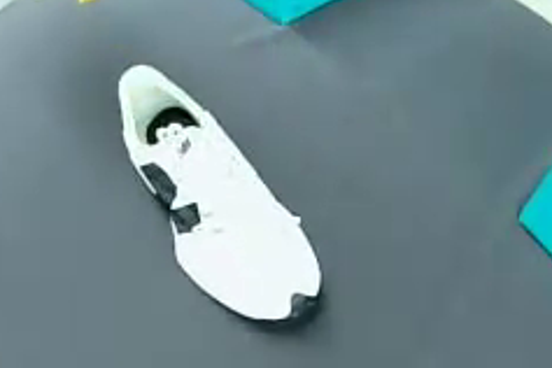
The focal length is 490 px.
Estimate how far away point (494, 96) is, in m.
0.53
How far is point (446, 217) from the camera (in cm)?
47.8
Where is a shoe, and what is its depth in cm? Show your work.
Pixel: (243, 250)
Endpoints: (172, 231), (251, 166)
Span in pixels = sqrt((251 - 172)**2 + (231 - 166)**2) = 102 px
Real span ~ 9.5 cm
Depth = focal length * real span / span in pixels = 490 * 9.5 / 102 = 45.6 cm
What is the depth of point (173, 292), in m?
0.48
